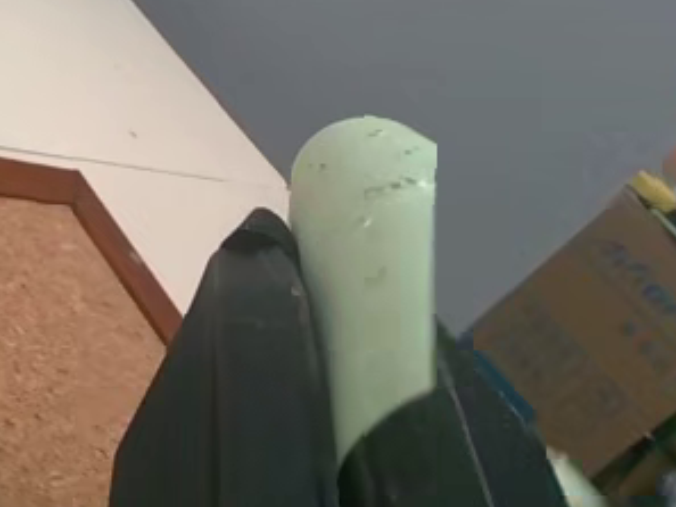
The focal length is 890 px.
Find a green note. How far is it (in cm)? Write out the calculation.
Position in the image: (367, 235)
Endpoints: (308, 288), (433, 288)
Size in the image = 433 - 308 = 125 px
Physical size ≈ 1.0 cm
Distance from the camera = focal length * physical size / size in the image = 890 * 1.0 / 125 = 7.1 cm
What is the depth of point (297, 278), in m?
0.077
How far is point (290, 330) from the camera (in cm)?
7.0
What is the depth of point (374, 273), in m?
0.074
